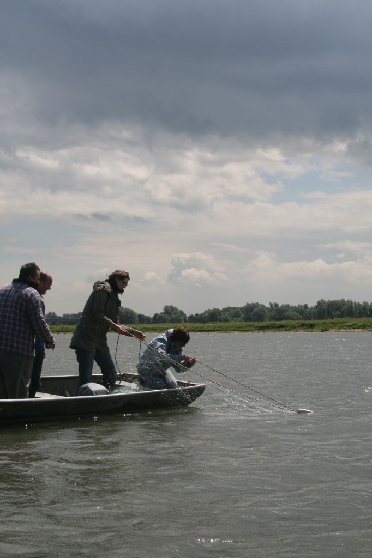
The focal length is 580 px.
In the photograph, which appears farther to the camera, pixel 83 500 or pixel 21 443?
pixel 21 443

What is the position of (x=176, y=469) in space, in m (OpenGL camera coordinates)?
(-0.11, -2.26, -6.89)

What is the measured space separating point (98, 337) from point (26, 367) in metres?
1.70

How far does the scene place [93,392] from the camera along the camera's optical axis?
9961 millimetres

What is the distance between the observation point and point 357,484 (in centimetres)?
634

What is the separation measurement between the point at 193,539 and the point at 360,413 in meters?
7.75

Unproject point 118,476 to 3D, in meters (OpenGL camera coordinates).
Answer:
(-0.76, -2.22, -6.54)

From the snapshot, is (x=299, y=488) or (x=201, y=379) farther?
(x=201, y=379)

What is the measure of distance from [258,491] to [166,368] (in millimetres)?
4937

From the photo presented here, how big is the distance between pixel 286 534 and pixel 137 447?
3630mm

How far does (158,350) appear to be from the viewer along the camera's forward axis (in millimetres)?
10523

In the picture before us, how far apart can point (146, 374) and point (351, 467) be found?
4800 millimetres

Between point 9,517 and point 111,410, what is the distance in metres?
5.04

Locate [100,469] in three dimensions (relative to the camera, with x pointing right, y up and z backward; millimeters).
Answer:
(-1008, -2243, -6840)

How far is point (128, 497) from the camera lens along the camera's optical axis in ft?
18.7

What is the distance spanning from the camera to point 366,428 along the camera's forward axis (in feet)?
32.3

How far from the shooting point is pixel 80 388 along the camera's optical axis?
10.1 metres

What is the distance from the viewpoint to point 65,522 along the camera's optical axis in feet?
16.3

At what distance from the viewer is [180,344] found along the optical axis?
34.2 feet

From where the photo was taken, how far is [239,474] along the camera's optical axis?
6.72 m

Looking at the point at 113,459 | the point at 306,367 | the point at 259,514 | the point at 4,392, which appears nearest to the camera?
the point at 259,514

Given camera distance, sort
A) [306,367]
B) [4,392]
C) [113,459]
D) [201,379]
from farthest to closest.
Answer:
[306,367]
[201,379]
[4,392]
[113,459]

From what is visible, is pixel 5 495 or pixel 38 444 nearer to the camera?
pixel 5 495
